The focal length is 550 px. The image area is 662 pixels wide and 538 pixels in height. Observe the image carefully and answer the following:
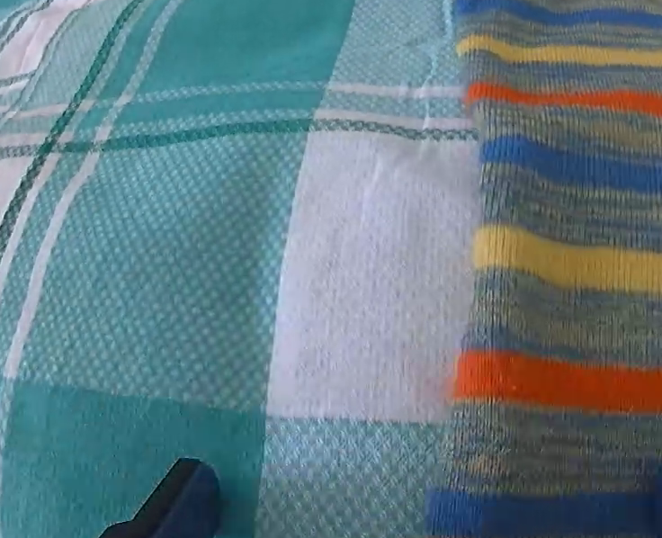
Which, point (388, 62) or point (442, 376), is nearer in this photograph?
point (442, 376)

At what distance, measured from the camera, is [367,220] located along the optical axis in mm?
138

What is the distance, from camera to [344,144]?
5.98 inches

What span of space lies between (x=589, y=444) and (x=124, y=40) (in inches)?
8.43

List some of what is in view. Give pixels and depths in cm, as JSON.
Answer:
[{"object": "bed", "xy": [98, 219], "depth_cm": 15.7}]

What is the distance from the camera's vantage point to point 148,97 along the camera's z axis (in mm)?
180

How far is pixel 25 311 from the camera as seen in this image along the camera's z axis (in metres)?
0.147

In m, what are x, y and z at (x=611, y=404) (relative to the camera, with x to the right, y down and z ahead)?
(0.057, 0.028, 0.102)

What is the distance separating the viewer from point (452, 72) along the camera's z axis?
160 millimetres

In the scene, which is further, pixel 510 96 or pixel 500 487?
pixel 510 96

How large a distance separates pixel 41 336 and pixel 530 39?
17.1cm

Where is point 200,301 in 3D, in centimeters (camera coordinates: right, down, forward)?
(-3.3, 0.8, 13.7)

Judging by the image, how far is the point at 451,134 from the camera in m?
0.146

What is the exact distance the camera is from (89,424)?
0.420ft

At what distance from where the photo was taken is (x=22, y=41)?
0.225 m

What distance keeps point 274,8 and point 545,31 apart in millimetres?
98

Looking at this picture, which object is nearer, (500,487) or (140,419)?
(500,487)

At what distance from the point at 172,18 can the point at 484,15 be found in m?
0.121
